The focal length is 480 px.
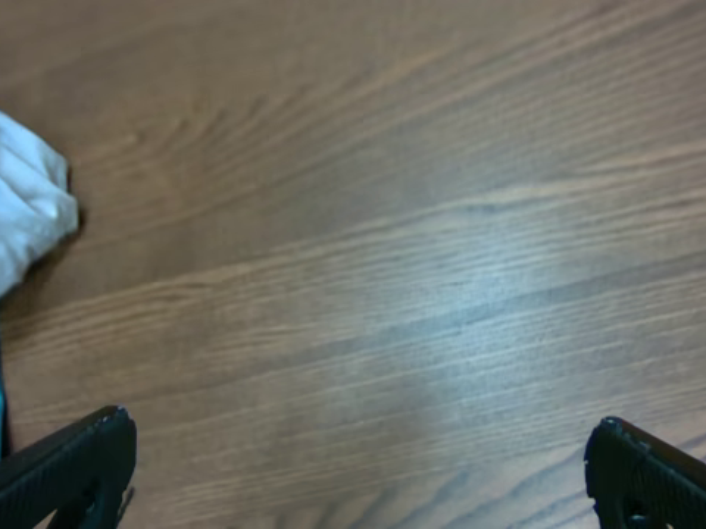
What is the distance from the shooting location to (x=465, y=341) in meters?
0.293

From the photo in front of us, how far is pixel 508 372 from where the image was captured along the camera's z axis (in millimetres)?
285

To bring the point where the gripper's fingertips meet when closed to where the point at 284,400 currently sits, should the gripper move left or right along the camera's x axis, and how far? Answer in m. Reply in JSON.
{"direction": "left", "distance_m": 0.044}

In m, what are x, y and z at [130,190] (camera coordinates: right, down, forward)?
(-0.163, -0.054, 0.352)

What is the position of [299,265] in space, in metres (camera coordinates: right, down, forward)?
(-0.035, 0.001, 0.320)

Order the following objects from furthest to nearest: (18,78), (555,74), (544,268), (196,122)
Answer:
(18,78), (196,122), (555,74), (544,268)

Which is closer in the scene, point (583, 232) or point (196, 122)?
point (583, 232)

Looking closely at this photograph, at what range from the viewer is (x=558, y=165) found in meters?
0.315

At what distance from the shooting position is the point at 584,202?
1.004ft

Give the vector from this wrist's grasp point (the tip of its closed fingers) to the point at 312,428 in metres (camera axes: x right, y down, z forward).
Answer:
(-0.026, 0.066, 0.196)

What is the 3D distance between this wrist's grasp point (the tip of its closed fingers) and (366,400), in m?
0.203

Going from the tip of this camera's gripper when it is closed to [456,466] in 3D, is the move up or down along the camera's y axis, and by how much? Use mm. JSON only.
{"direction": "down", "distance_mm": 84}

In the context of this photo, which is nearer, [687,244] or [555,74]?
[687,244]

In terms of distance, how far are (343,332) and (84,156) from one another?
9.53 inches

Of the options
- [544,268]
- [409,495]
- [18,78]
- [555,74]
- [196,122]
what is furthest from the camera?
[18,78]

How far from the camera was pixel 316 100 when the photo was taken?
0.353m

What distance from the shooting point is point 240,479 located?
289 millimetres

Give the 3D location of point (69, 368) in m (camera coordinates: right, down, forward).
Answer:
(-0.189, 0.069, 0.322)

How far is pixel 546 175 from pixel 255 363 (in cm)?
22.7

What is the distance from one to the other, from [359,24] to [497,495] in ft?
1.117

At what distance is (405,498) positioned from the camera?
0.274m

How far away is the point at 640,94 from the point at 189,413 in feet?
1.208

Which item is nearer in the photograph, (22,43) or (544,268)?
(544,268)

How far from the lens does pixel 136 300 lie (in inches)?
12.93

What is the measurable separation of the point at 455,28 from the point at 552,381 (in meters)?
0.260

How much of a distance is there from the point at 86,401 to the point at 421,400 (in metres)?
0.217

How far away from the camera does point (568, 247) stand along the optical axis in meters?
0.300
